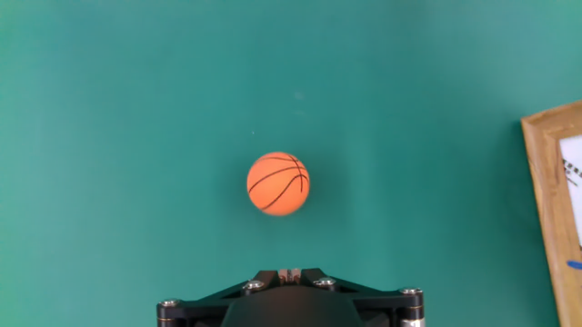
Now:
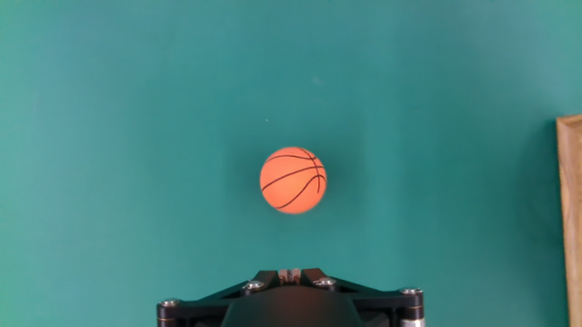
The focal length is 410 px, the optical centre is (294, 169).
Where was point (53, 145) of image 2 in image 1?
[51, 162]
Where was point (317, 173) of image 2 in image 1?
[300, 173]
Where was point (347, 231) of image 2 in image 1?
[333, 234]
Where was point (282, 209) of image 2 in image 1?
[267, 210]
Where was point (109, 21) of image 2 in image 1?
[108, 48]
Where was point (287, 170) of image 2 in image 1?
[272, 170]
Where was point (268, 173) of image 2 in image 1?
[254, 175]
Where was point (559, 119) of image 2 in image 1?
[523, 119]
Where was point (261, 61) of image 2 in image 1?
[246, 78]
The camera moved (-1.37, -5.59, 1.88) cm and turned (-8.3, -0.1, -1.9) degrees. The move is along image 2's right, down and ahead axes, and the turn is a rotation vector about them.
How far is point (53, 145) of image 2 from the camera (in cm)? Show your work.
Match in image 1: (51, 162)
Lens distortion: small
Corrected for the turn = (51, 162) rotated by (8.3, 0.1, 1.9) degrees = (50, 94)
Disparity in y = 94 - 145 = -51 px
Pixels from centre = 94 - 169 = -75 px
Depth = (focal length * move down - pixels from centre * move ahead) / disparity = (410 * (-5.59) - (-75) * 1.88) / (-51) = (-2291.9 - (-141)) / (-51) = -2150.9 / (-51) = 42.2 cm
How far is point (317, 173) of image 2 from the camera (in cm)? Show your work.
Match in image 1: (300, 173)
Lens distortion: small
Corrected for the turn = (300, 173) rotated by (8.3, 0.1, 1.9) degrees = (302, 113)
Disparity in y = 113 - 173 = -60 px
Pixels from centre = 113 - 169 = -56 px
Depth = (focal length * move down - pixels from centre * move ahead) / disparity = (410 * (-5.59) - (-56) * 1.88) / (-60) = (-2291.9 - (-105.28)) / (-60) = -2186.62 / (-60) = 36.4 cm
